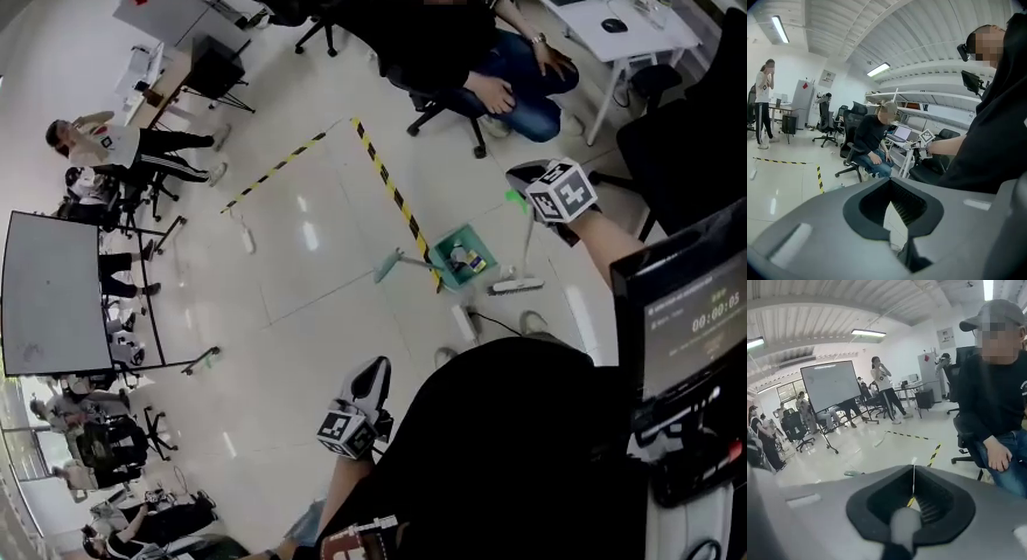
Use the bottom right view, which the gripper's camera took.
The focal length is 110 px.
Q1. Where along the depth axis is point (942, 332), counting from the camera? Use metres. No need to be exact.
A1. 2.16

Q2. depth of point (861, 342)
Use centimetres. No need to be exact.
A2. 364

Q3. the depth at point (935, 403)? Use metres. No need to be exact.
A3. 2.91

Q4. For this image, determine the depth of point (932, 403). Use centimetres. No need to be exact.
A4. 280

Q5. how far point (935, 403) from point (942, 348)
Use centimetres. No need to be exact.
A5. 169

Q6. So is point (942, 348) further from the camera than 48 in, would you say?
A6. yep

